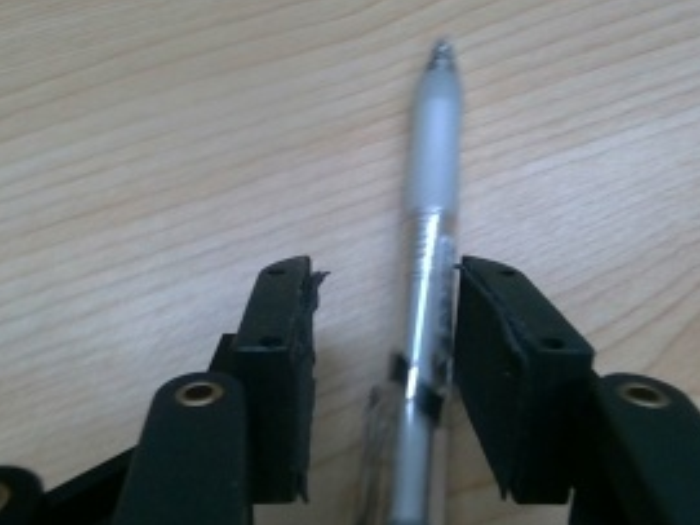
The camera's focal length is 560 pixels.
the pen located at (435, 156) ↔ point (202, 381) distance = 80 millimeters
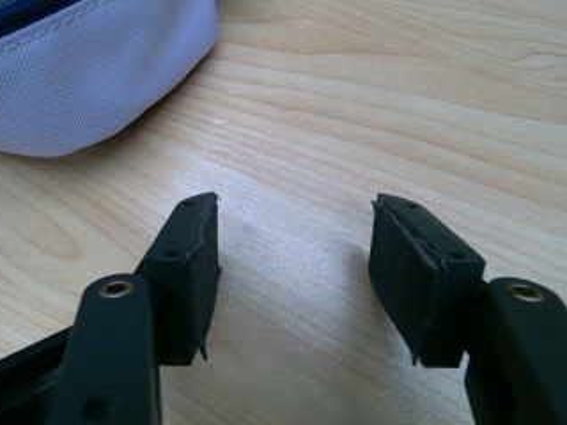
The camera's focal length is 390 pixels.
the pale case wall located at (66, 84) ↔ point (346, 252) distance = 89 millimeters
